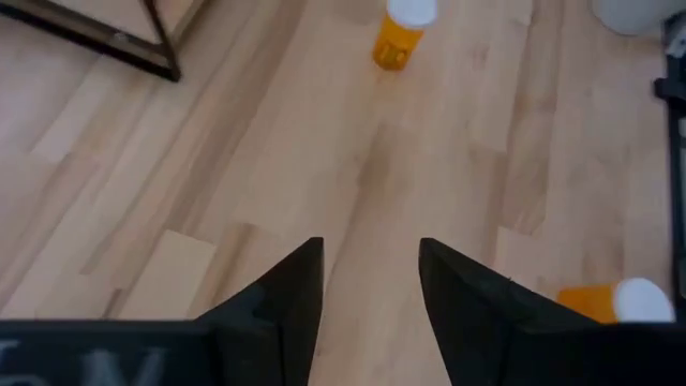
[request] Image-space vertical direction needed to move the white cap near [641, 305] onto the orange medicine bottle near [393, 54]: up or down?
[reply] up
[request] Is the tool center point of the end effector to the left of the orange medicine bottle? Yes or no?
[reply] Yes
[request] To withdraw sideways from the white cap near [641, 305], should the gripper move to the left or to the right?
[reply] left
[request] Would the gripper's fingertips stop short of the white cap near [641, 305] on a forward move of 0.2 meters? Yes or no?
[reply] No
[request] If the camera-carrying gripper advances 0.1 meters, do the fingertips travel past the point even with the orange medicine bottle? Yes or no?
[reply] No
